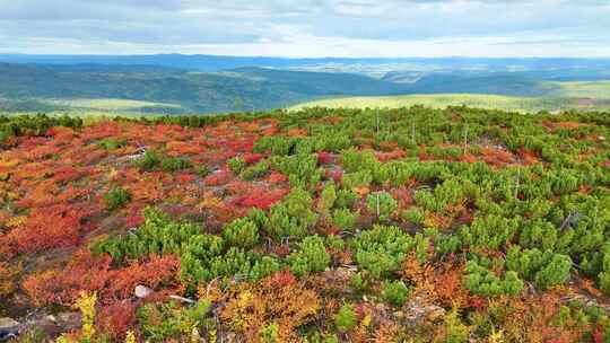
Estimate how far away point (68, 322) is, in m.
6.449
